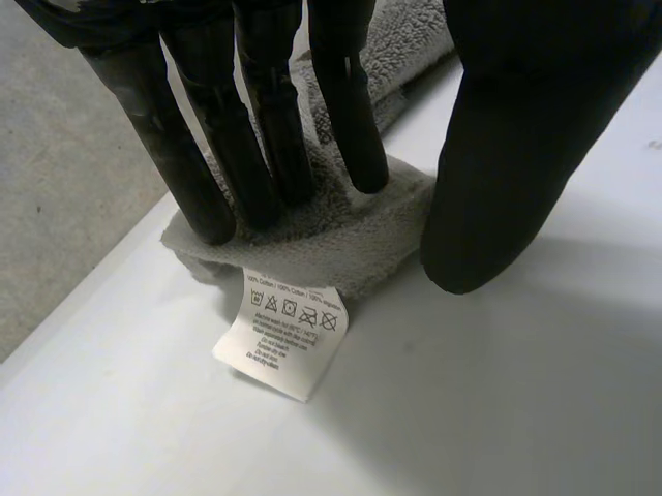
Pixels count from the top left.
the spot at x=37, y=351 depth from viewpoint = 460 mm.
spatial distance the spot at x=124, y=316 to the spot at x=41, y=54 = 365 mm.
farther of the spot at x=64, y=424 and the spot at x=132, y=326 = The spot at x=132, y=326.
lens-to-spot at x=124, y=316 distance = 402 mm.
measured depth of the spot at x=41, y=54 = 505 mm.
